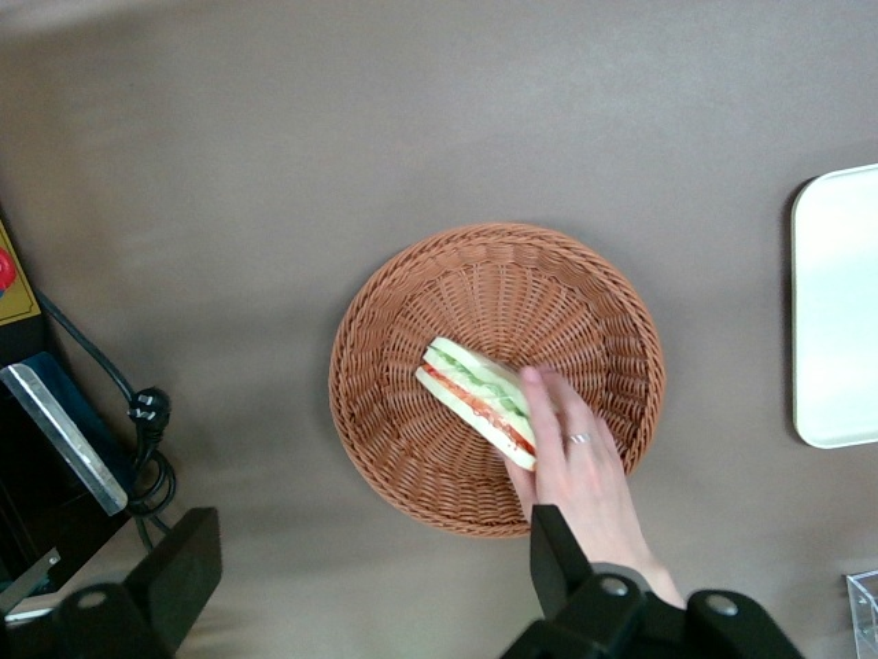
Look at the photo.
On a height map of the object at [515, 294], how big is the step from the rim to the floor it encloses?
43mm.

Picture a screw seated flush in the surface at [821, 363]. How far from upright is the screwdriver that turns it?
1 deg.

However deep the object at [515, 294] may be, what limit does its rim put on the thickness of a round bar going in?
271mm.

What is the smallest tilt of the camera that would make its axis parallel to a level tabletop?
75 deg.

